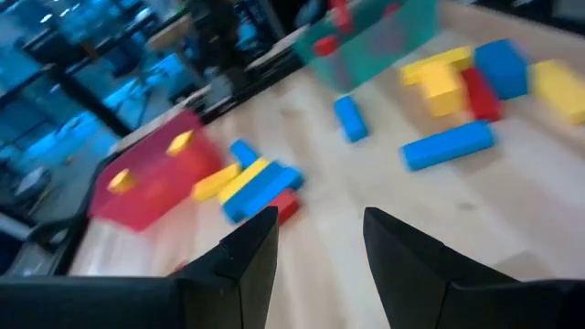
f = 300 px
In camera coordinates, point x=538, y=52 has a depth of 30.5 centimeters.
The camera sees point x=73, y=49 at a depth of 337.5 centimeters.
Weighing point x=423, y=312 against point x=17, y=230 for camera distance, the nearer is point x=423, y=312.
Comparing point x=519, y=184 and point x=137, y=187, the more distant object is point x=137, y=187.
The segment joining point x=17, y=230 and point x=519, y=184 has a length of 358.7 centimeters.
